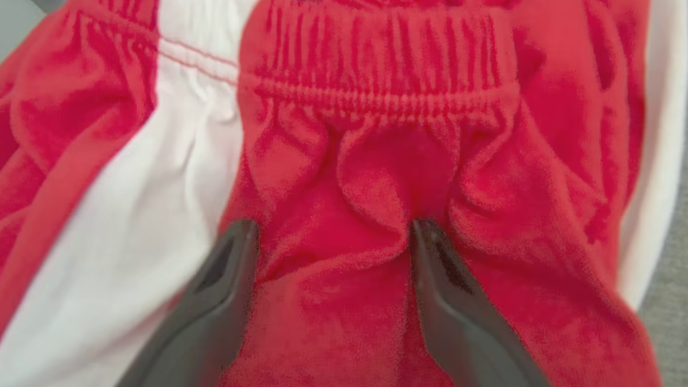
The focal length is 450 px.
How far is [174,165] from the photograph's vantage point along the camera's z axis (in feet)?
0.332

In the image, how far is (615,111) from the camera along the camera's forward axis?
0.340ft

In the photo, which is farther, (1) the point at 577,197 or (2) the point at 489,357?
(1) the point at 577,197

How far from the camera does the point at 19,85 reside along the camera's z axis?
10.2 centimetres

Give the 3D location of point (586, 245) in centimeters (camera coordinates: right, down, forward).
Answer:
(4.7, 1.0, 9.1)

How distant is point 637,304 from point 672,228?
21mm

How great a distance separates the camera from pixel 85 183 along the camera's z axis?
0.095m

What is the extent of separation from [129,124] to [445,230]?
78mm

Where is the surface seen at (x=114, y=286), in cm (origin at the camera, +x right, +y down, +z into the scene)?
(-4.9, 2.0, 9.1)

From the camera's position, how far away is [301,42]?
3.92 inches

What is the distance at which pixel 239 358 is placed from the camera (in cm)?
9.5

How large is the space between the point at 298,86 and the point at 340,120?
12 millimetres

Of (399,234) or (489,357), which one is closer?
(489,357)

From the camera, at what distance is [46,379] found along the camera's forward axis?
8.5 cm

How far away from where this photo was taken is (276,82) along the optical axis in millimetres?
100

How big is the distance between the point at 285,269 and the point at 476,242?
43mm

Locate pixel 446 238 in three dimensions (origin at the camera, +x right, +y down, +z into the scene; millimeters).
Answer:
(22, 10, 99)

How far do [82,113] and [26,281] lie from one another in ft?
0.134

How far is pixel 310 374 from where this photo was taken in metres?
0.095

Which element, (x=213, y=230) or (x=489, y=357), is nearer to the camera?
(x=489, y=357)

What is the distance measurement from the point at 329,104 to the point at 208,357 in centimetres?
5.7
